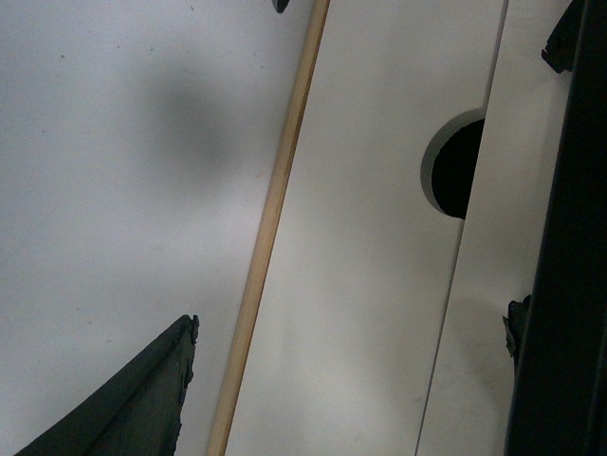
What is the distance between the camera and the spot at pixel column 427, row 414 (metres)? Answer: 0.117 m
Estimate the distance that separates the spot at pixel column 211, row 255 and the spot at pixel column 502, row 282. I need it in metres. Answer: 0.143 m
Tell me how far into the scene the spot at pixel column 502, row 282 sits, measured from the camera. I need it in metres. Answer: 0.107 m
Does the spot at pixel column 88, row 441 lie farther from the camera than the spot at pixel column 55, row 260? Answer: no
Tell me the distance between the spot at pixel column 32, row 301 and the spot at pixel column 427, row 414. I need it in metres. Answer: 0.158 m
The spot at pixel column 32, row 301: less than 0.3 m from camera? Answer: yes
